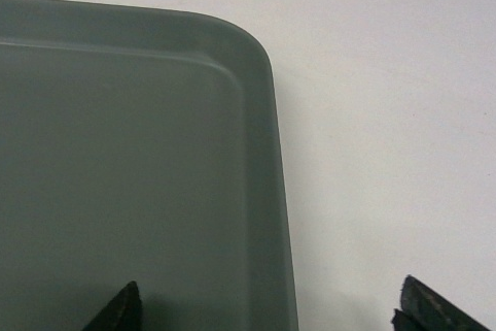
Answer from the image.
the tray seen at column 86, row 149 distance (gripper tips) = 7.8cm.
